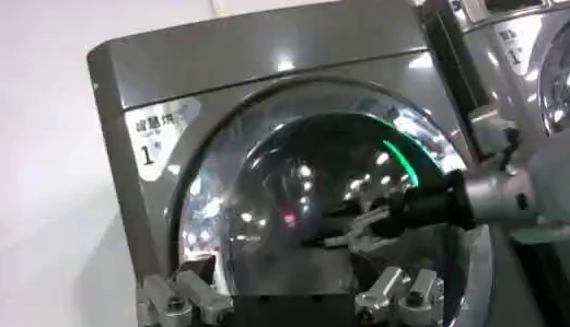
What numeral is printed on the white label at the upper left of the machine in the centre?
The numeral 1 is printed on the label.

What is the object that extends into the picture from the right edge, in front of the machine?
It is a robotic arm with a gripper at its end.

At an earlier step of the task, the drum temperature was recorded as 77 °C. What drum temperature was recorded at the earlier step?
77 °C

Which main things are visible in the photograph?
Grey machines with round doors, a robotic arm, gripper parts, labels and a white wall.

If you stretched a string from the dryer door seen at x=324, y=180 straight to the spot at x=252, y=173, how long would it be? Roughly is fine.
Somewhere around 0.13 metres.

